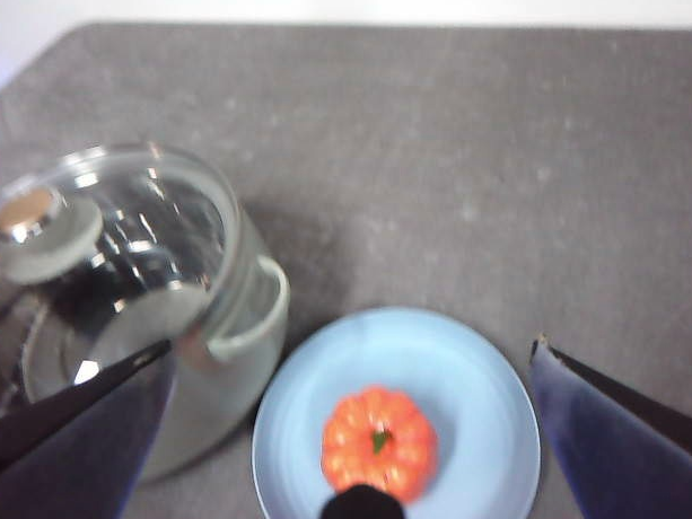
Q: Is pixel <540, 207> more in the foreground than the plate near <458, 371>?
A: No
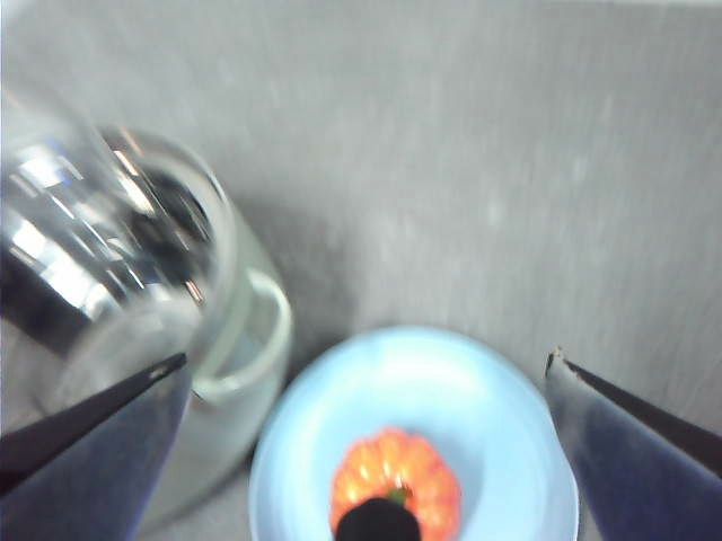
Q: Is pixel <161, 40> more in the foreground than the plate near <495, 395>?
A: No
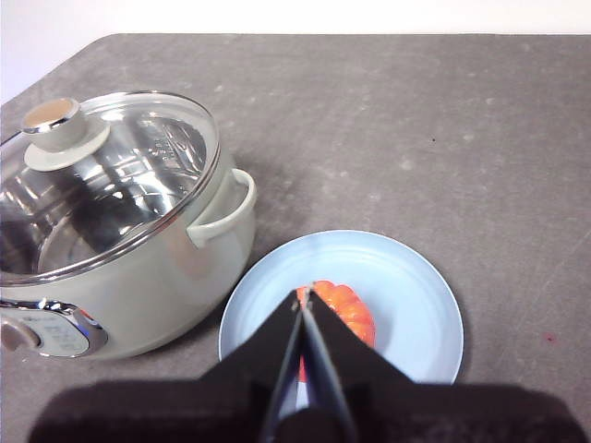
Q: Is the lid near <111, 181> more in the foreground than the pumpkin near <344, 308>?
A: No
